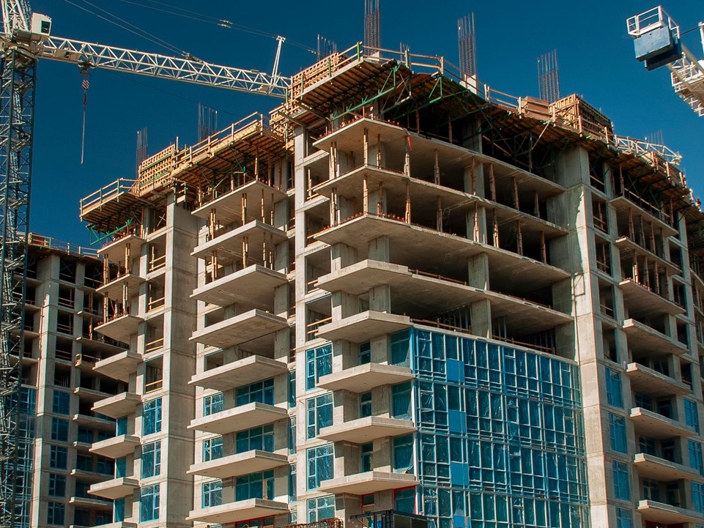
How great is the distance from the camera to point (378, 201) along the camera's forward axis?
2825 inches

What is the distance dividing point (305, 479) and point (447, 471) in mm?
9372

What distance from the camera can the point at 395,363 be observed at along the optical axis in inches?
2701

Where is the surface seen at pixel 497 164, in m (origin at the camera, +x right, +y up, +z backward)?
(9.30, 6.38, -75.87)

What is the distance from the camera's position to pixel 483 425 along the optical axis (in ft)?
226

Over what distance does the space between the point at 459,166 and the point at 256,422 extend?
70.3ft

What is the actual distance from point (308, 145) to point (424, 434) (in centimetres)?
2324

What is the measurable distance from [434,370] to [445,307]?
725 cm

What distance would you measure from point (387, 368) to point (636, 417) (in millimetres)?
19291

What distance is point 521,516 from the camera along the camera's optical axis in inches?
2699

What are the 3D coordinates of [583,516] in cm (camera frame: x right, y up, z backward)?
(1408, -1537, -7161)

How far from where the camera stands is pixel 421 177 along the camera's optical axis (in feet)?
257

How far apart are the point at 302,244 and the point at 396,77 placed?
40.9ft

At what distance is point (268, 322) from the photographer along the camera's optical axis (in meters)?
78.2

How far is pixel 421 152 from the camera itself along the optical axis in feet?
245

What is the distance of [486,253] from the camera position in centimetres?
7314

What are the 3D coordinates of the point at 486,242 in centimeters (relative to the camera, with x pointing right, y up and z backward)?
(839, 137, -7391)

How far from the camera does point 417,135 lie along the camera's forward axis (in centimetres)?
7321
